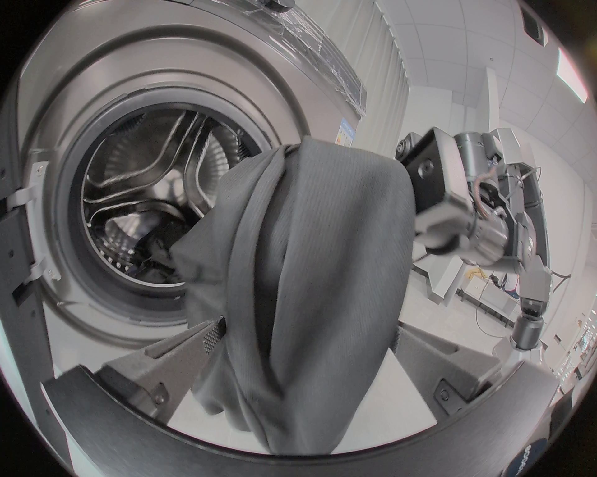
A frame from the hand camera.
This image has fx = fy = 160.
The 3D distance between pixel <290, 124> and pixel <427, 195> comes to twenty-two centimetres.
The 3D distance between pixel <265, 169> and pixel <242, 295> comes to seven centimetres.
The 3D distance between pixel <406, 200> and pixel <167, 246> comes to thirty-eight centimetres.
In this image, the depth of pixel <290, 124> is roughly twenty-one centimetres.
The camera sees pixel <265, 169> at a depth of eight centimetres.
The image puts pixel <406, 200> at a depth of seven centimetres.
